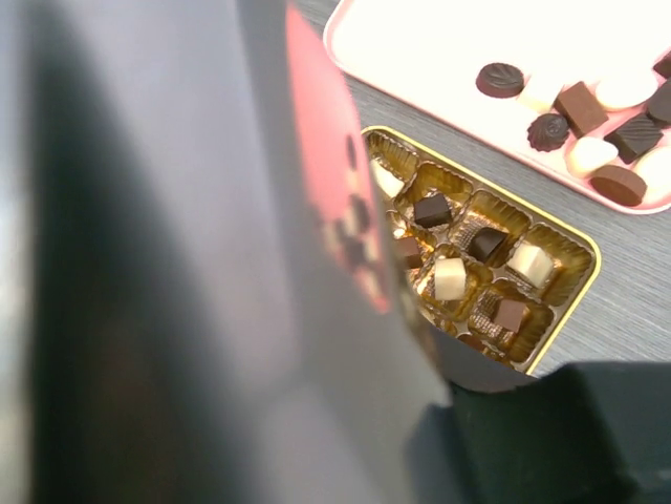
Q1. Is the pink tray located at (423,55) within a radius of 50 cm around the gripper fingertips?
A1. Yep

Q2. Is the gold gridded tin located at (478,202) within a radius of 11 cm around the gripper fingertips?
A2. Nope

